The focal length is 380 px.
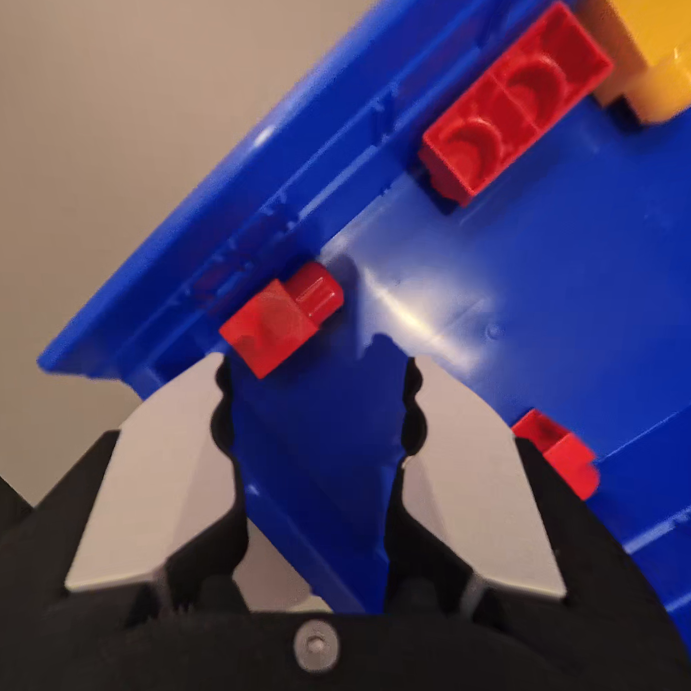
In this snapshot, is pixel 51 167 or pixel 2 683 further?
pixel 51 167

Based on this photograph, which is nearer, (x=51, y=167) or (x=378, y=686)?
(x=378, y=686)

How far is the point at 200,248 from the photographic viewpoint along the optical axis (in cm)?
12.3

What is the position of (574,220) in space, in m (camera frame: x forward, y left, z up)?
(0.200, -0.110, 0.058)

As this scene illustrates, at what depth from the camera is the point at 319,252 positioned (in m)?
0.204

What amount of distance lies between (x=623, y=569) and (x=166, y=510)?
0.262 feet

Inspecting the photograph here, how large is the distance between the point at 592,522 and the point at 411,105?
0.471 ft

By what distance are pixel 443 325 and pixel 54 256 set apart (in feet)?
0.728

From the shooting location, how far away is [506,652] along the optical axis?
0.046m

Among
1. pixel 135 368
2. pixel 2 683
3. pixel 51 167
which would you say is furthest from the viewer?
pixel 51 167

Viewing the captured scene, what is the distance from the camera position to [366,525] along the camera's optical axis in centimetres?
21.7

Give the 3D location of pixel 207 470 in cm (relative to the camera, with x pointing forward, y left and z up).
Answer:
(7.5, 2.9, -2.7)

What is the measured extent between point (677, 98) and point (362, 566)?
0.818 ft

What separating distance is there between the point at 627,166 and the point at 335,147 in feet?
0.494

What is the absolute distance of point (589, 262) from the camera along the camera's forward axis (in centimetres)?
20.1

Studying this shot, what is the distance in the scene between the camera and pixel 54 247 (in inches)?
8.32

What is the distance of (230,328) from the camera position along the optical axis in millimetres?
177

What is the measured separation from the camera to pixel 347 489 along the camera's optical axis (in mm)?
215

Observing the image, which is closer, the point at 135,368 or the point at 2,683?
the point at 2,683

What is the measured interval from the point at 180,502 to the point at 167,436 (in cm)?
2.1

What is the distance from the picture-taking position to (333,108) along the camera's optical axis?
0.378 ft

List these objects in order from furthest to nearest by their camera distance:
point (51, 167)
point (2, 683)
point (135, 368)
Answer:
point (51, 167) > point (135, 368) > point (2, 683)

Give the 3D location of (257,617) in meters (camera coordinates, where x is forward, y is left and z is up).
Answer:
(0.047, 0.012, -0.037)
